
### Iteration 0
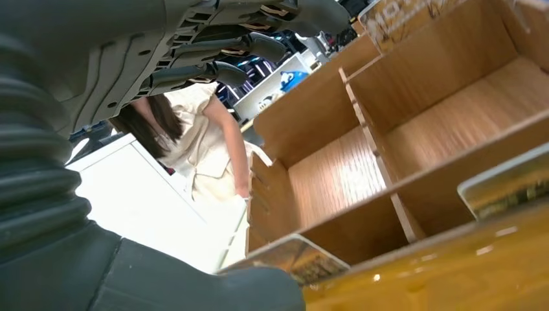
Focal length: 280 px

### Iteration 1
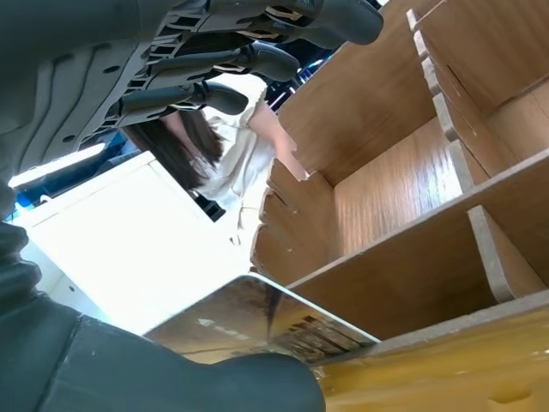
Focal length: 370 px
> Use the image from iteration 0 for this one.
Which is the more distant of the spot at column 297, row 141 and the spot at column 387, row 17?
The spot at column 297, row 141
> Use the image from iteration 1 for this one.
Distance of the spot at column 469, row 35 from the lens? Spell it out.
Seventeen centimetres
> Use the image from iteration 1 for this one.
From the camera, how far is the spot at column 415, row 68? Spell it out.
Twenty-one centimetres
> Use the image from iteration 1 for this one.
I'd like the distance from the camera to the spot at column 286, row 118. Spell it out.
Twenty-four centimetres
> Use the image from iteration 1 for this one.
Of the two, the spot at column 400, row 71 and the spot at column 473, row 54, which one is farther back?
The spot at column 400, row 71
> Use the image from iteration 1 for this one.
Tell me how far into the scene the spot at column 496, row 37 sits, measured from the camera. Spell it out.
Seventeen centimetres
